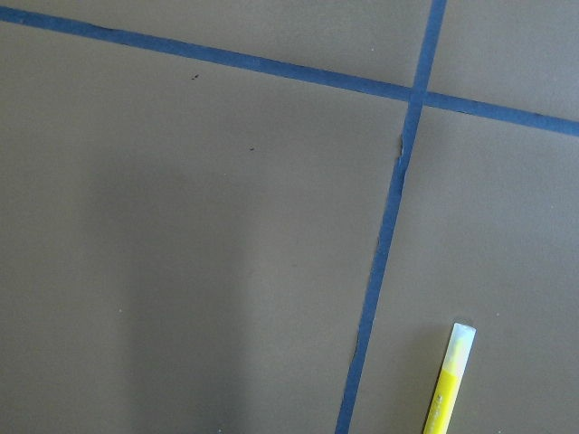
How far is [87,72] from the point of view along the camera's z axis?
300 millimetres

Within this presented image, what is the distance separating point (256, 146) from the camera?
30.5 centimetres

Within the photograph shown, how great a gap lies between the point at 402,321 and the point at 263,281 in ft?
0.36

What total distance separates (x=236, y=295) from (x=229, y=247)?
37 mm

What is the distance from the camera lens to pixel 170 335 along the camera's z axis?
31.9cm

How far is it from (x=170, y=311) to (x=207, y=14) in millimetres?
219

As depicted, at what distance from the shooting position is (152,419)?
1.069 ft

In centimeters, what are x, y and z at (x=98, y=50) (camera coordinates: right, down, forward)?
(-13.8, -11.8, 29.8)

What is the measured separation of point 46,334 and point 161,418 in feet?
0.36

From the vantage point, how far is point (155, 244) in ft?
1.02

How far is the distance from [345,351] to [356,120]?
17.4 centimetres

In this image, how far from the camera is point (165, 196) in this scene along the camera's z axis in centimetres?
30.9

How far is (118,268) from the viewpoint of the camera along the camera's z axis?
314mm

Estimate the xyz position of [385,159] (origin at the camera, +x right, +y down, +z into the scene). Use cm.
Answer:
(7.0, -4.1, 30.6)

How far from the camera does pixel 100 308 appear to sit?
317mm

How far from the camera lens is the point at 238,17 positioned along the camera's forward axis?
0.30 metres

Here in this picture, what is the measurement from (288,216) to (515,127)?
177mm

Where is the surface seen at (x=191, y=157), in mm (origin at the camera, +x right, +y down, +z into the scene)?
(-73, -42, 306)
